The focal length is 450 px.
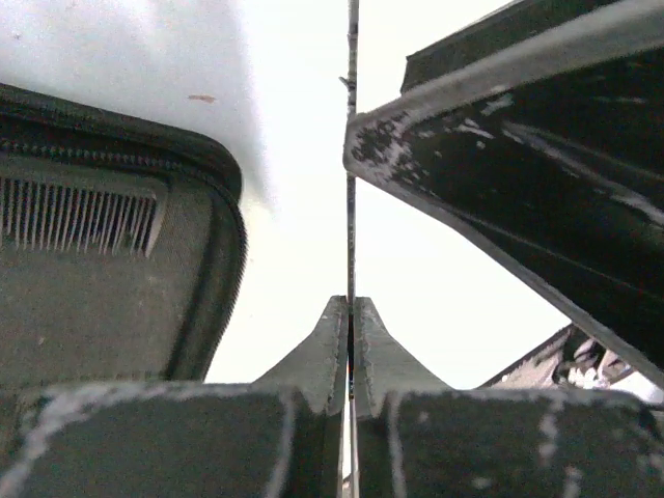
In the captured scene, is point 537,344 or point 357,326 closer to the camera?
point 357,326

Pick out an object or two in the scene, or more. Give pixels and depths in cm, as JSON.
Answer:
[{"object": "case", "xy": [71, 311], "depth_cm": 13.6}]

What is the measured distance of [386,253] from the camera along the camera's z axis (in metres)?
0.199

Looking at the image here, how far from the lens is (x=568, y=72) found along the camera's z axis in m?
0.057

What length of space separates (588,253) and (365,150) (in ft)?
0.145

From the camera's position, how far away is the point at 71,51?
112 millimetres

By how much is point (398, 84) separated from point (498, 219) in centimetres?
9.6

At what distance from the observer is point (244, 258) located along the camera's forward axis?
0.152 m

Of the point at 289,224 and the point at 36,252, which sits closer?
the point at 36,252

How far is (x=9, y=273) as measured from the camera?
12.3 cm

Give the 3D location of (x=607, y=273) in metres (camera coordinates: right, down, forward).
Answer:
(0.047, 0.004, 0.074)

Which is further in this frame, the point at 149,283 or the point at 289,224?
the point at 289,224

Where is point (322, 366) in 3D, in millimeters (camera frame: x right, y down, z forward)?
(-2, 23, 86)

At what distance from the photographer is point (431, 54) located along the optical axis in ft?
0.340

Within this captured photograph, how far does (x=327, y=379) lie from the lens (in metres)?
0.079

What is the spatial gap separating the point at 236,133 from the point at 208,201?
0.076ft

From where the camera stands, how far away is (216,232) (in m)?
0.144
